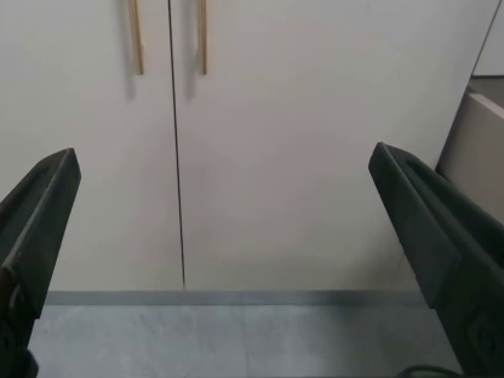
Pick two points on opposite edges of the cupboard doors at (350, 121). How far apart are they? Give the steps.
Physical size ≈ 39.7 cm
Edges: (177, 121), (451, 121)
Size in the image = 451 - 177 = 274 px
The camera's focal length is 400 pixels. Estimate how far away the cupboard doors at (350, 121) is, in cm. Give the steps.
Depth = focal length · physical size / size in the image = 400 · 39.7 / 274 = 58.0 cm
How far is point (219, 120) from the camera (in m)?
0.565
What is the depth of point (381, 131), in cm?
57.8
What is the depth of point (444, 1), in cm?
47.8
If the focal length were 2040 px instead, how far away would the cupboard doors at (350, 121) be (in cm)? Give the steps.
Depth = focal length · physical size / size in the image = 2040 · 39.7 / 274 = 295.6 cm
